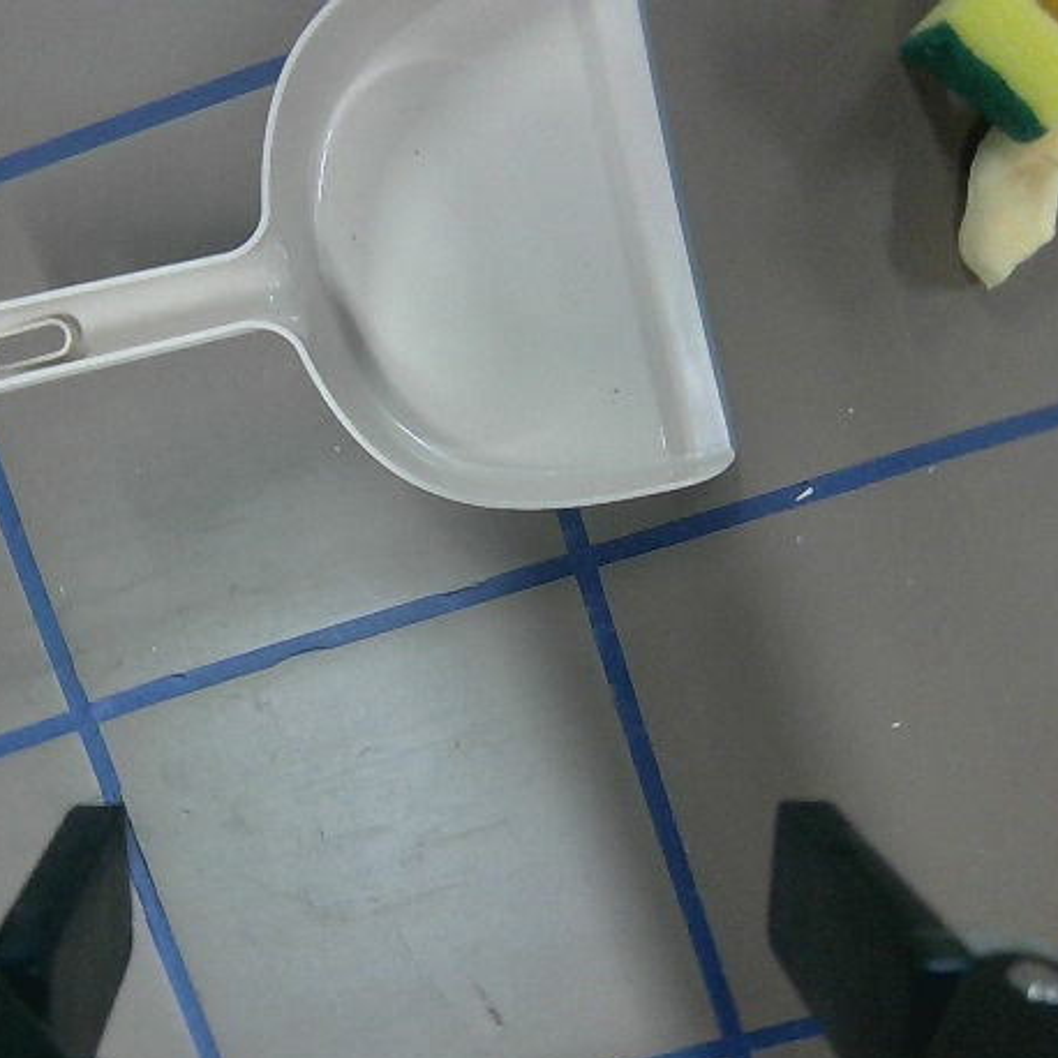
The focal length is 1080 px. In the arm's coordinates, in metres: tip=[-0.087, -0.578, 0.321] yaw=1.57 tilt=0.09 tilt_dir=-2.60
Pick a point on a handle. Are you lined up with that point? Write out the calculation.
Handle: at (15, 345)
Where the gripper would land: (454, 550)
Gap right in the picture ≈ -0.154 m
Gap up in the picture ≈ 0.086 m
Picture right, in the arm's axes = (cos(yaw), sin(yaw)) = (cos(1.57), sin(1.57)) = (0.001, 1.000)
Picture up, in the arm's axes = (-sin(yaw), cos(yaw)) = (-1.000, 0.001)
Move = gap right × picture right + gap up × picture up = -0.154 × (0.001, 1.000) + 0.086 × (-1.000, 0.001) = (-0.086, -0.154) m
Target = tip + move = (-0.087, -0.578) + (-0.086, -0.154) = (-0.173, -0.732) m
Length of the move = √((-0.086)² + (-0.154)²) = 0.176 m
Lined up (within 0.02 m)? 0.176 ≥ 0.02, so no
